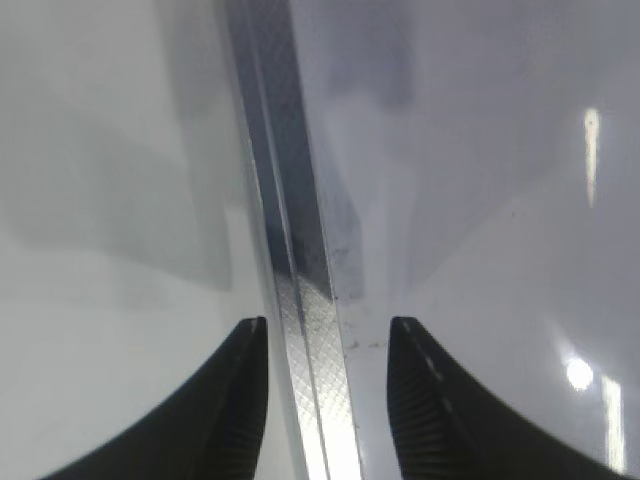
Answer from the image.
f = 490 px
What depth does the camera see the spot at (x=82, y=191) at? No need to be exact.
Somewhere near 14 centimetres.
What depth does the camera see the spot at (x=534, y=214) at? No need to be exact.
Somewhere near 18 centimetres.
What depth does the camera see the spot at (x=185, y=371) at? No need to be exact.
Somewhere near 16 centimetres.
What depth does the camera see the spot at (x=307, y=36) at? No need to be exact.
Somewhere near 15 centimetres.
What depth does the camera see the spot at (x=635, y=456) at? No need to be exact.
Somewhere near 21 centimetres.
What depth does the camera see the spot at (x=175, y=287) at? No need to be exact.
Somewhere near 15 centimetres.
